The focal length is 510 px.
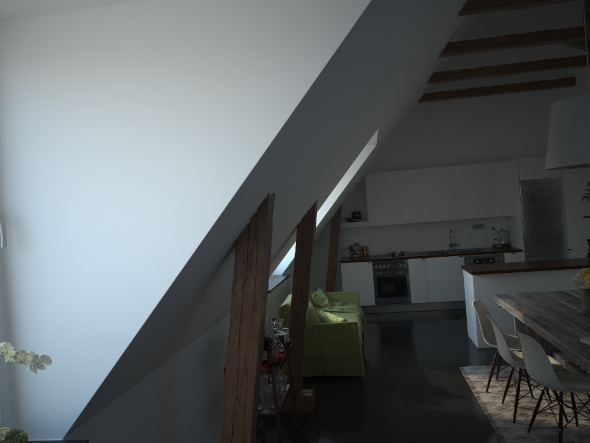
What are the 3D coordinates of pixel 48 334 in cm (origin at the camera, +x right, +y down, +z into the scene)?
(-96, 44, 198)

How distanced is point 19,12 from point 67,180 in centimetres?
65

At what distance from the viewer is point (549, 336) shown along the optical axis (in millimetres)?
3554

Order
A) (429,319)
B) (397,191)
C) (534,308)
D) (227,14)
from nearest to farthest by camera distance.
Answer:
1. (227,14)
2. (534,308)
3. (429,319)
4. (397,191)

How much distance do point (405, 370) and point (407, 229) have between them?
158 inches

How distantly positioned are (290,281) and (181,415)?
4558mm

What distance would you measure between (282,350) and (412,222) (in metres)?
5.43

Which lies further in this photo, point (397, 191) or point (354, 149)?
point (397, 191)

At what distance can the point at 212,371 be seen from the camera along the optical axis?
12.5ft

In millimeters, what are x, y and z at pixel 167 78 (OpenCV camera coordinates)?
(-472, -530, 1891)

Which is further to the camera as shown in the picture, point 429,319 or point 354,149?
point 429,319

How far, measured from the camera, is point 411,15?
105 inches

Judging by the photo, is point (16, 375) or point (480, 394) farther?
point (480, 394)

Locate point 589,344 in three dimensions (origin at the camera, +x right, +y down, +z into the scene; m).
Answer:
(1.86, 0.77, 3.23)

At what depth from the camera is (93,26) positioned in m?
1.93

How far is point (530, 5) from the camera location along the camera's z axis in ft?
15.4

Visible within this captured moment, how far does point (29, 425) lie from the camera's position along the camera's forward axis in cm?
200

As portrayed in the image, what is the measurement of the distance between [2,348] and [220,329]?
249cm

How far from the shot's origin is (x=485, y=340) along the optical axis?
459 cm

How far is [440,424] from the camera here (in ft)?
13.3

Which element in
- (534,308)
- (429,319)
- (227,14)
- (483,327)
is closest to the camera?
(227,14)

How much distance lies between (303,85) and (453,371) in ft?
14.3

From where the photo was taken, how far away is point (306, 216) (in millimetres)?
4499
